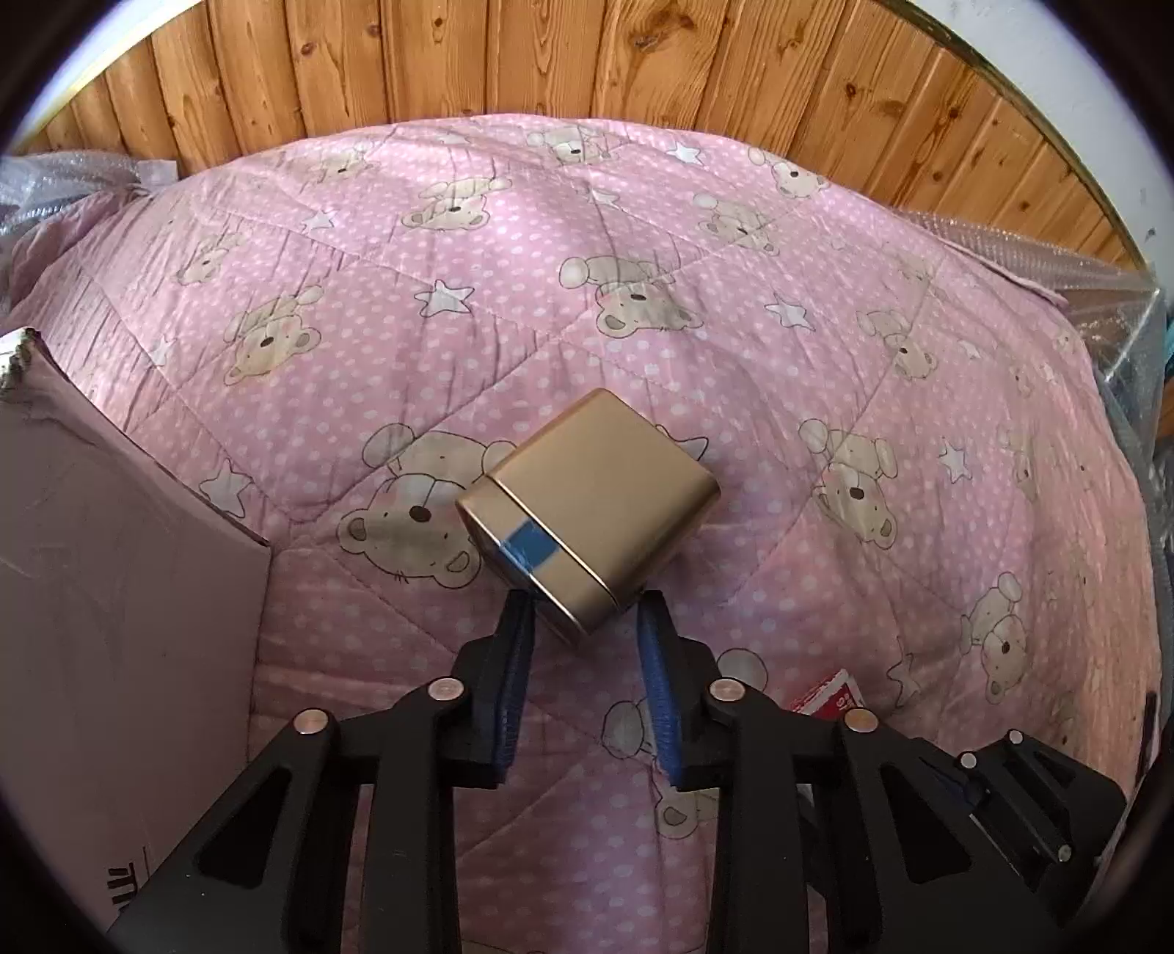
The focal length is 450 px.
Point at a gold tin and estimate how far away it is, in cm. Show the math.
Location: (588, 508)
Edge pixels: (523, 442), (654, 571)
Span in the image = √((654 − 523)² + (571 − 442)²) = 184 px
Physical span ≈ 4.5 cm
Depth = focal length × physical span / span in the image = 450 × 4.5 / 184 = 11.0 cm
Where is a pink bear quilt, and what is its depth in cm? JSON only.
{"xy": [328, 332], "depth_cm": 17.6}
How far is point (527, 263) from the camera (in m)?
0.199
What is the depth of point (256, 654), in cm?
11.9
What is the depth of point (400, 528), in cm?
14.4
